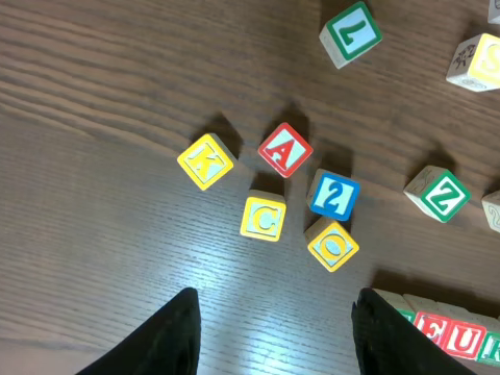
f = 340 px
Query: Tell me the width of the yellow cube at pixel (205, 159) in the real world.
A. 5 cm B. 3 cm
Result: B. 3 cm
